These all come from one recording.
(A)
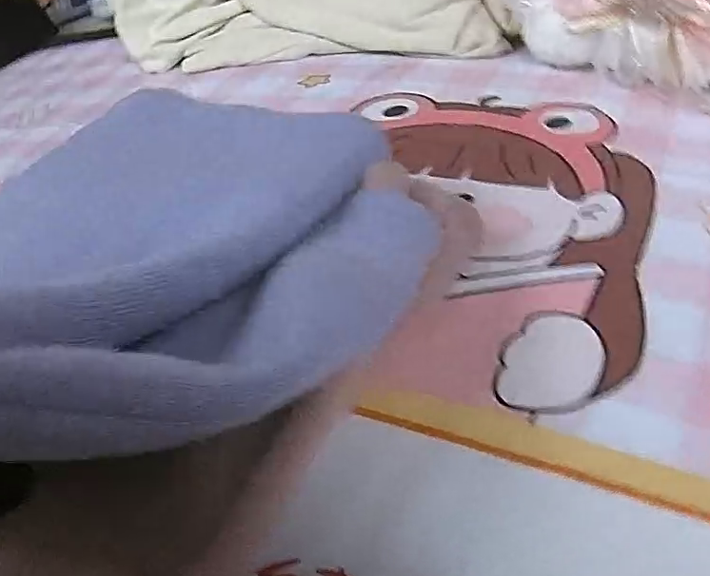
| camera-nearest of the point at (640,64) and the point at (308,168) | the point at (308,168) |
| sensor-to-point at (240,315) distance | 171 millimetres |
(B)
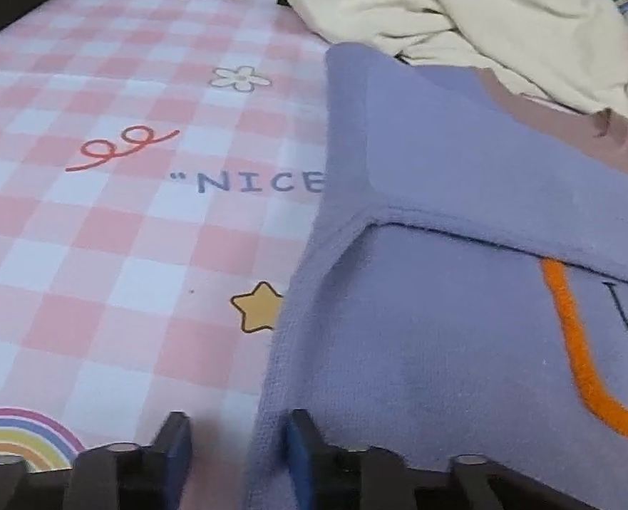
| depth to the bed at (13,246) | 201 millimetres |
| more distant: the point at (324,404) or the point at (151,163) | the point at (151,163) |
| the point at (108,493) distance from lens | 76 millimetres |
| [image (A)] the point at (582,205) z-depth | 279 millimetres |
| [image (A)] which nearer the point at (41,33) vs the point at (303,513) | the point at (303,513) |
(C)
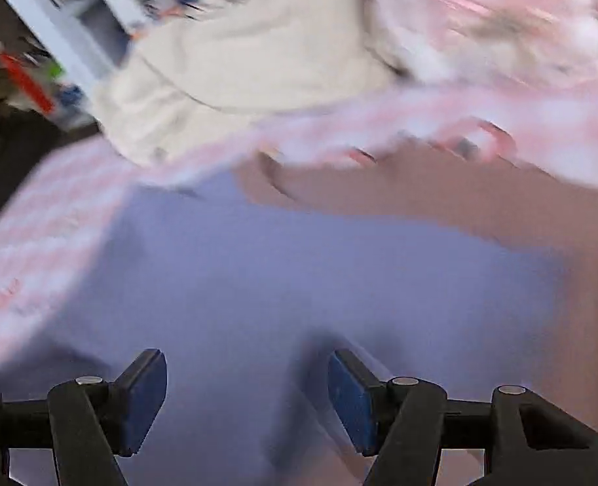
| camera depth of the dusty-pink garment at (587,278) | 199 millimetres |
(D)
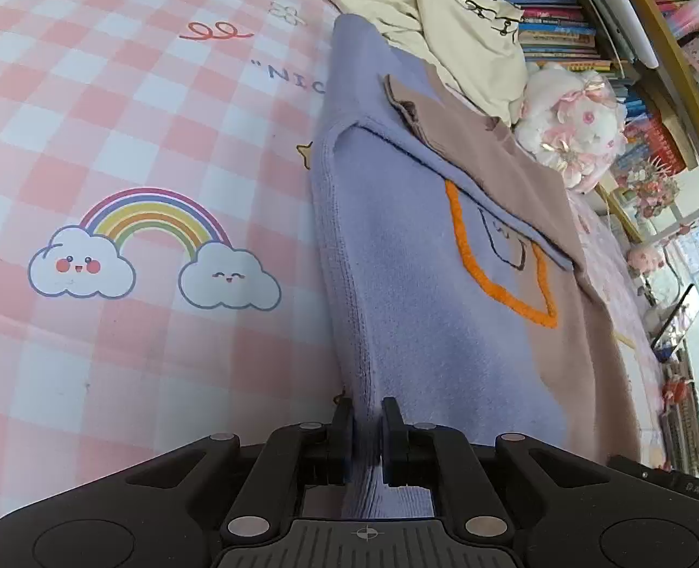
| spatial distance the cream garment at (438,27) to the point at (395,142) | 273 millimetres |
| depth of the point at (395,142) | 270 millimetres |
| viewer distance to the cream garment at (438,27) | 418 millimetres |
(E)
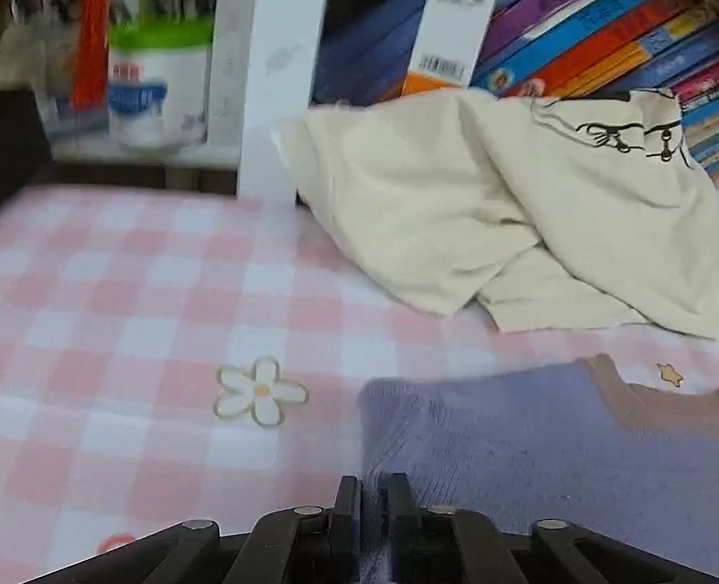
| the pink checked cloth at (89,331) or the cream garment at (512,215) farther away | the cream garment |
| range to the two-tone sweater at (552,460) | 184 millimetres |
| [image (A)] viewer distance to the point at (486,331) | 230 millimetres |
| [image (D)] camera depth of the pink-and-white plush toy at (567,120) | 485 millimetres |
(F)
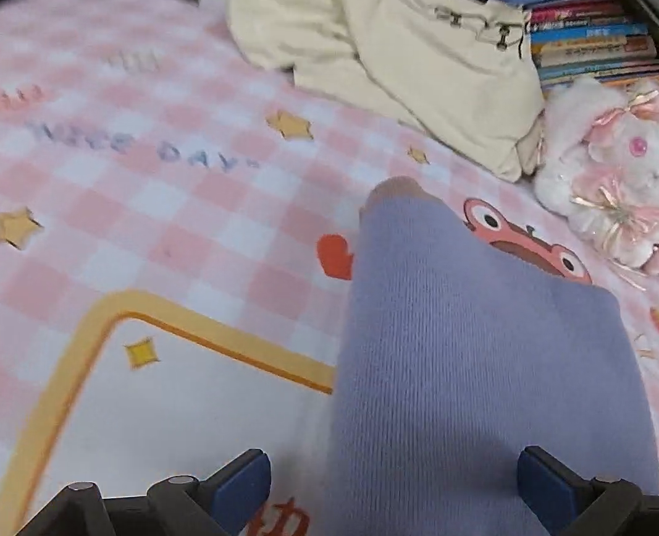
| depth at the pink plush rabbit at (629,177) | 356 millimetres |
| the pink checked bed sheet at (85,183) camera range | 221 millimetres |
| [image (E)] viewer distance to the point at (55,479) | 153 millimetres |
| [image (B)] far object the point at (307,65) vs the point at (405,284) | the point at (307,65) |
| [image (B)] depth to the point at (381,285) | 210 millimetres |
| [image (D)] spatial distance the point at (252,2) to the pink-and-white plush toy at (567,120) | 442 millimetres |
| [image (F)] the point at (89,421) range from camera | 149 millimetres |
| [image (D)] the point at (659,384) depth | 552 millimetres |
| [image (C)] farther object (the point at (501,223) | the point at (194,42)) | the point at (194,42) |
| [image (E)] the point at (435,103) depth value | 287 millimetres |
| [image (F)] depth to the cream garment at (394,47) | 389 millimetres |
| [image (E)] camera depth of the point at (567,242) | 292 millimetres |
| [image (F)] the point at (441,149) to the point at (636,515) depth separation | 326 millimetres |
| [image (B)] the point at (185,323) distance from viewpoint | 191 millimetres |
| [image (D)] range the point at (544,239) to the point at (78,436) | 393 millimetres |
